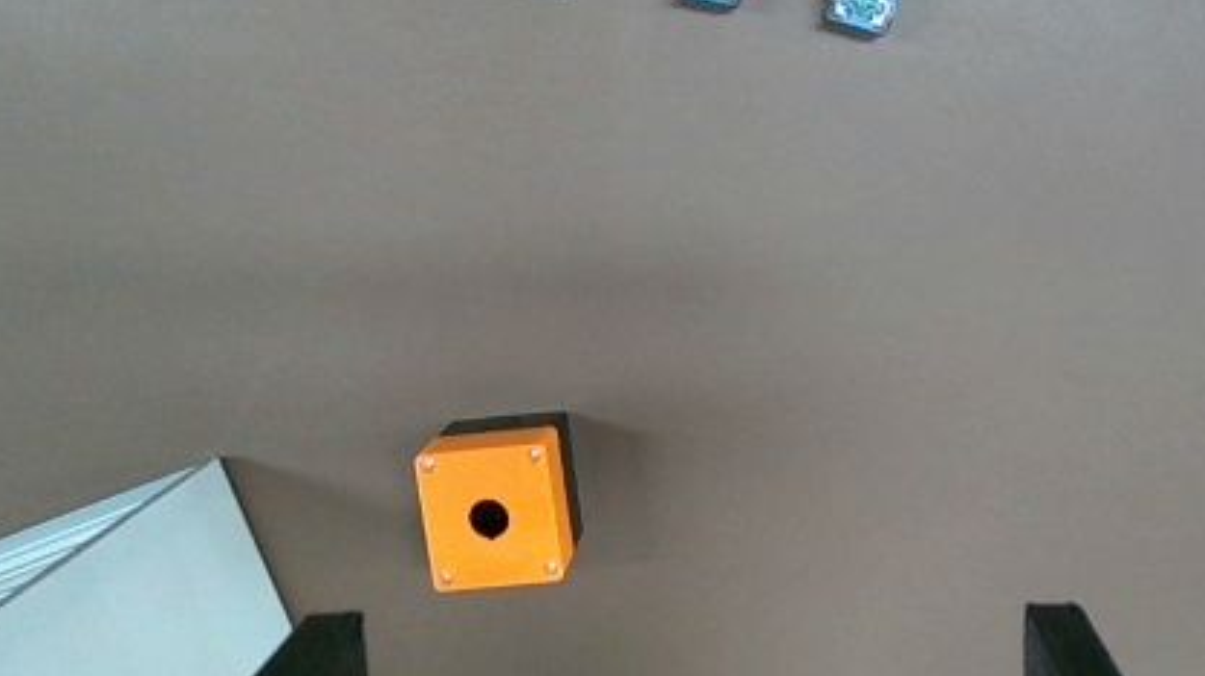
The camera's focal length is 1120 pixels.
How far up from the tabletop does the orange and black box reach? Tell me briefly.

It's 64 millimeters tall.

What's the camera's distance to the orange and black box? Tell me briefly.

Estimated at 599 millimeters.

